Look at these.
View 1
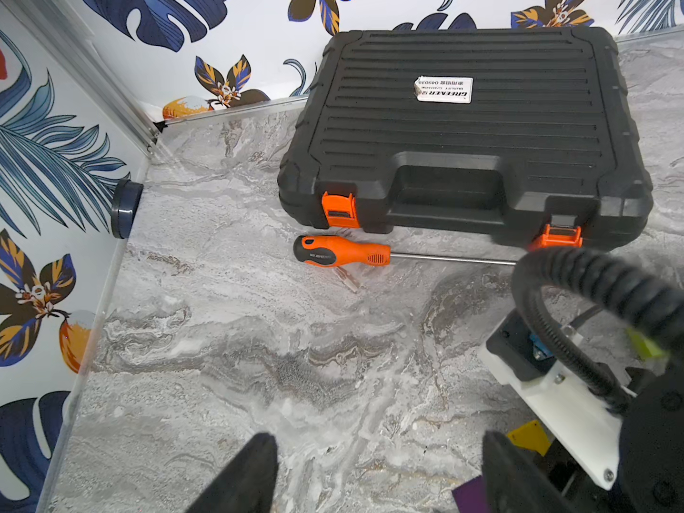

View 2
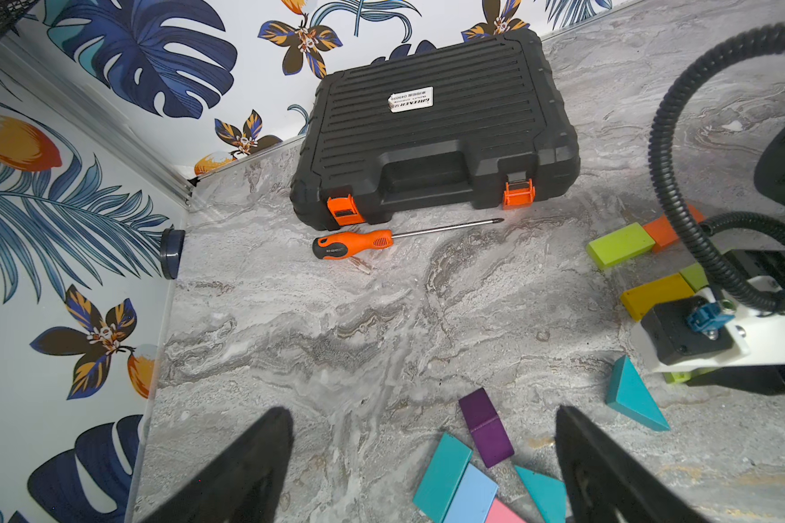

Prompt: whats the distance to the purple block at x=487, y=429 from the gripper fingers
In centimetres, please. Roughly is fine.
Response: approximately 21 centimetres

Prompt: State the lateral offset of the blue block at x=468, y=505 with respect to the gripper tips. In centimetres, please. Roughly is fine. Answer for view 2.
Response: right: 4 centimetres

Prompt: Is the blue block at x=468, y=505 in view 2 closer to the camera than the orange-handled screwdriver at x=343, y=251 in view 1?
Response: yes

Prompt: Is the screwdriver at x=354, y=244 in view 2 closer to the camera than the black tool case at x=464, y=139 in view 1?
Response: no

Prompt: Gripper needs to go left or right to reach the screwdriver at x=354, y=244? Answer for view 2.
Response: left

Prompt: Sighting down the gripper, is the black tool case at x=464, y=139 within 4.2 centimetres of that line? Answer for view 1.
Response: no

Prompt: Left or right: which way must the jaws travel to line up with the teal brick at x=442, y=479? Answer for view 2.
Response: right

